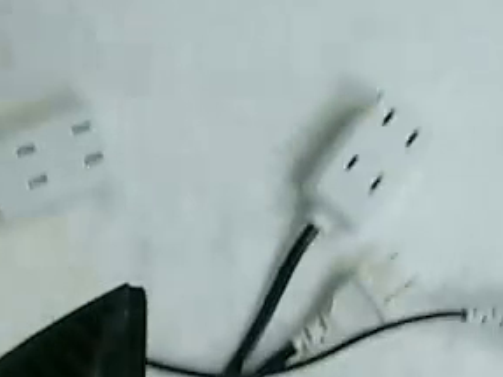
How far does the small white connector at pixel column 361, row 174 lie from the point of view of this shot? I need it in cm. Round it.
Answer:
Approximately 31 cm
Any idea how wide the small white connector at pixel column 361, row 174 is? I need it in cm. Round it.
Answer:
Approximately 3 cm
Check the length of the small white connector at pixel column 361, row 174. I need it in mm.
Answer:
Approximately 57 mm
